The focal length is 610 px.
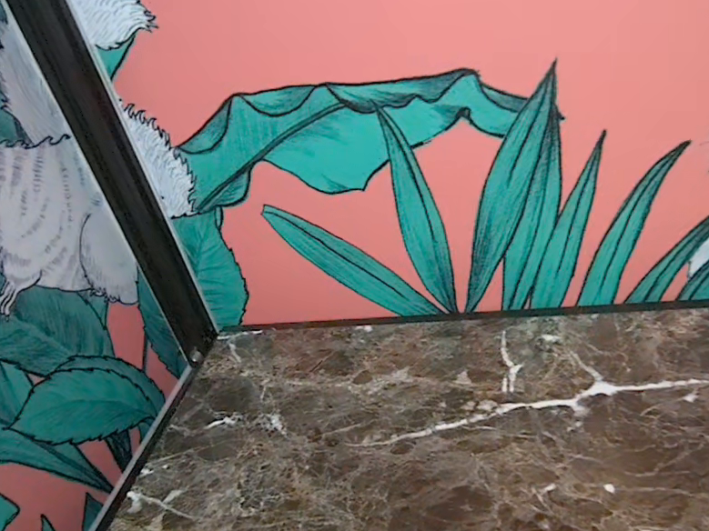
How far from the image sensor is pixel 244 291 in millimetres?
633

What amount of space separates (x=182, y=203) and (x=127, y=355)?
0.143 meters

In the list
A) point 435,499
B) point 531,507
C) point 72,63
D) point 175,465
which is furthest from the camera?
point 72,63

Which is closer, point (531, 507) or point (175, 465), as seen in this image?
point (531, 507)

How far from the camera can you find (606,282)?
53.2 centimetres

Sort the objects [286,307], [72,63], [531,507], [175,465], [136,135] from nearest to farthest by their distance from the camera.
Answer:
[531,507], [175,465], [72,63], [136,135], [286,307]

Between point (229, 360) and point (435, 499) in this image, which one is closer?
point (435, 499)

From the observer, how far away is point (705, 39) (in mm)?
430

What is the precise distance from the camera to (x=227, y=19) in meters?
0.510

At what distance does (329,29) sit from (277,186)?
13.6 cm

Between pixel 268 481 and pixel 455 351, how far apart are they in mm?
183

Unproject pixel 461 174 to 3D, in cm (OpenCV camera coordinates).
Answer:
(9.1, -6.8, 51.9)

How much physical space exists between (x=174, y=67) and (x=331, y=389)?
280mm

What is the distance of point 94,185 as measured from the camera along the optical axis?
57.1cm

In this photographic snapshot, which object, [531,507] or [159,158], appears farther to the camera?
[159,158]

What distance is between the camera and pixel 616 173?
488 millimetres

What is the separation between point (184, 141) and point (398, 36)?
0.689 ft

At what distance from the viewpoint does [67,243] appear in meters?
0.532

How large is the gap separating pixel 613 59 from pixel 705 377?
224 millimetres

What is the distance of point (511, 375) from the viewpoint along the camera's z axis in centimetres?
47.0

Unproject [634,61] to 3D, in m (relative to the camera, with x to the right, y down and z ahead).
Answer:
(0.202, -0.134, 0.448)

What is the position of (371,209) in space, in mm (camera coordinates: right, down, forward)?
(17, -43, 556)

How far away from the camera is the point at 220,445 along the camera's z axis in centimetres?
48.9
